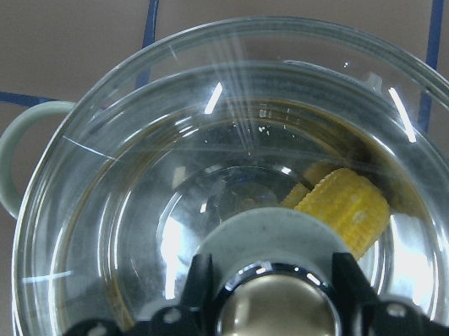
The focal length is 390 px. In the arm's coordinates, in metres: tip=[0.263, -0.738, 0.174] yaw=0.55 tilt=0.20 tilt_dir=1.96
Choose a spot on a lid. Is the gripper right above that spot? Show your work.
Lid: pixel (224, 126)
Where the gripper would land: (271, 274)
Error right in the picture ≈ -0.020 m
Error up in the picture ≈ 0.069 m
Picture right, in the arm's axes = (cos(yaw), sin(yaw)) = (cos(0.55), sin(0.55)) = (0.853, 0.523)
Picture up, in the arm's axes = (-sin(yaw), cos(yaw)) = (-0.523, 0.853)
Move = error right · picture right + error up · picture up = -0.020 · (0.853, 0.523) + 0.069 · (-0.523, 0.853) = (-0.053, 0.048) m
New position = tip + move = (0.263, -0.738) + (-0.053, 0.048) = (0.210, -0.690) m
Distance to move = √((-0.053)² + 0.048²) = 0.072 m
Lined up (within 0.02 m)? 0.072 ≥ 0.02, so no
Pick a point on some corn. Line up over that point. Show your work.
Corn: pixel (342, 201)
Where the gripper would land: (271, 274)
Error right in the picture ≈ 0.052 m
Error up in the picture ≈ 0.022 m
Picture right, in the arm's axes = (cos(yaw), sin(yaw)) = (cos(0.55), sin(0.55)) = (0.853, 0.523)
Picture up, in the arm's axes = (-sin(yaw), cos(yaw)) = (-0.523, 0.853)
Move = error right · picture right + error up · picture up = 0.052 · (0.853, 0.523) + 0.022 · (-0.523, 0.853) = (0.033, 0.046) m
New position = tip + move = (0.263, -0.738) + (0.033, 0.046) = (0.296, -0.692) m
Distance to move = √(0.033² + 0.046²) = 0.057 m
Lined up before moving (within 0.02 m)? 0.057 ≥ 0.02, so no
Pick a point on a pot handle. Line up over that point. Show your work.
Pot handle: pixel (8, 154)
Where the gripper would land: (271, 274)
Error right in the picture ≈ -0.134 m
Error up in the picture ≈ 0.053 m
Picture right, in the arm's axes = (cos(yaw), sin(yaw)) = (cos(0.55), sin(0.55)) = (0.853, 0.523)
Picture up, in the arm's axes = (-sin(yaw), cos(yaw)) = (-0.523, 0.853)
Move = error right · picture right + error up · picture up = -0.134 · (0.853, 0.523) + 0.053 · (-0.523, 0.853) = (-0.142, -0.025) m
New position = tip + move = (0.263, -0.738) + (-0.142, -0.025) = (0.121, -0.763) m
Distance to move = √((-0.142)² + (-0.025)²) = 0.144 m
Lined up before moving (within 0.02 m)? 0.144 ≥ 0.02, so no
